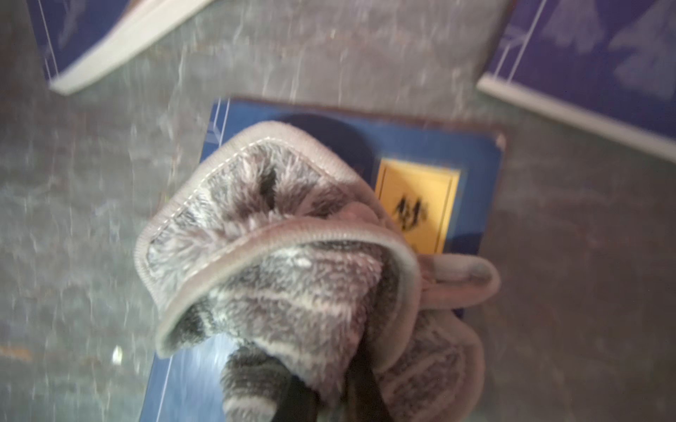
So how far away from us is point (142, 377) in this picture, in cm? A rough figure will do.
13 centimetres
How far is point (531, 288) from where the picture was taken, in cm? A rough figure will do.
10 centimetres
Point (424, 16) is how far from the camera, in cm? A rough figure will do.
12 centimetres
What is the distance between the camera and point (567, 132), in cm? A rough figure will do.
10 centimetres
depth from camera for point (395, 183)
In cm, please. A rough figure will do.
10 centimetres
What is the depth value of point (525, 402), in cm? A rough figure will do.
10 centimetres
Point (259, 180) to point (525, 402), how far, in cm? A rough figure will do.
14 centimetres
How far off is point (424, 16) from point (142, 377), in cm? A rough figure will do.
23 centimetres
